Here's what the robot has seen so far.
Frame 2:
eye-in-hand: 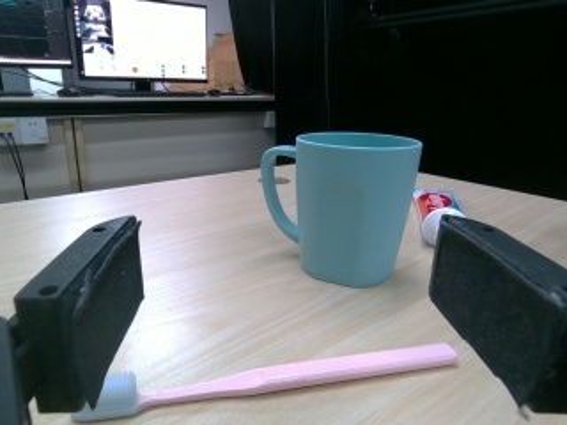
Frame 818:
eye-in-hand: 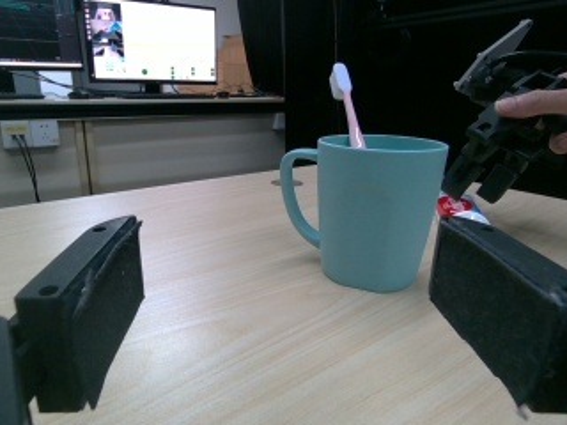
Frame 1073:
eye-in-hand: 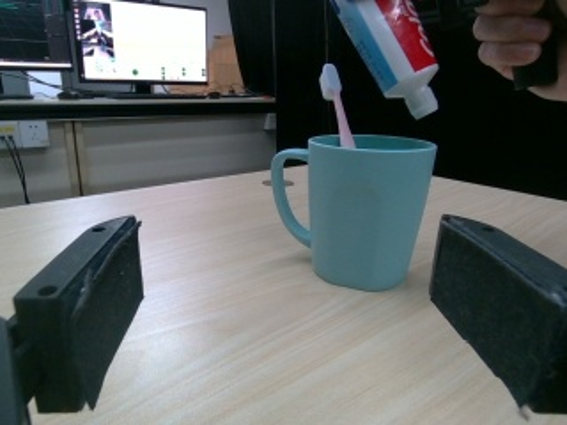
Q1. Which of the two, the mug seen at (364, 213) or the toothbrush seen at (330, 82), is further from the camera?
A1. toothbrush

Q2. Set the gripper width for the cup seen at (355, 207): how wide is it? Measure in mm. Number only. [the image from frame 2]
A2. 111

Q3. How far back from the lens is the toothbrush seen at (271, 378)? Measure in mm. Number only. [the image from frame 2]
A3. 181

